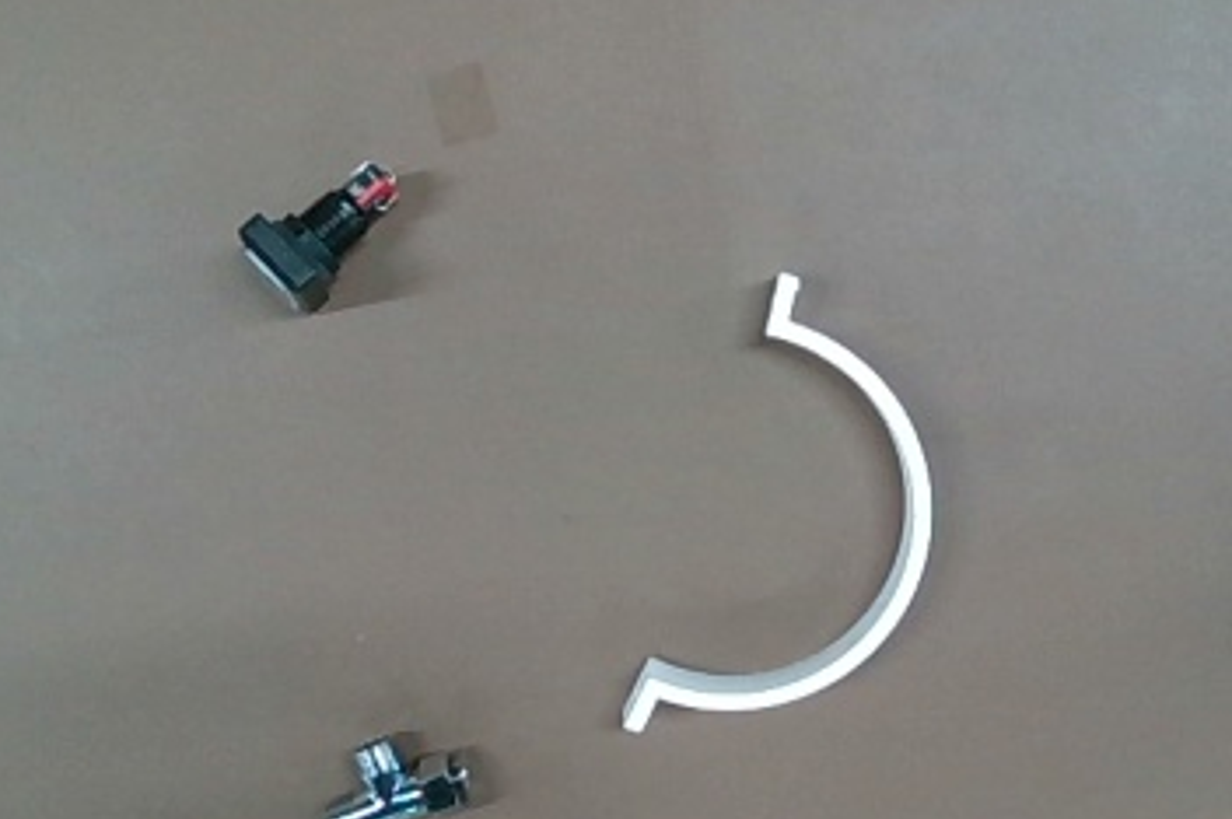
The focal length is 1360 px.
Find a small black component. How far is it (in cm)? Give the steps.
Location: (295, 253)
Edge pixels: (269, 280), (380, 168)
Size in the image = sqrt((380 - 269)^2 + (280 - 168)^2) = 158 px
Real size ≈ 6.4 cm
Depth = focal length * real size / size in the image = 1360 * 6.4 / 158 = 55.1 cm
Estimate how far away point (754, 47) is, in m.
0.549
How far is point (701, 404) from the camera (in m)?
0.560
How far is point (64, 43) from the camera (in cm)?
55.2
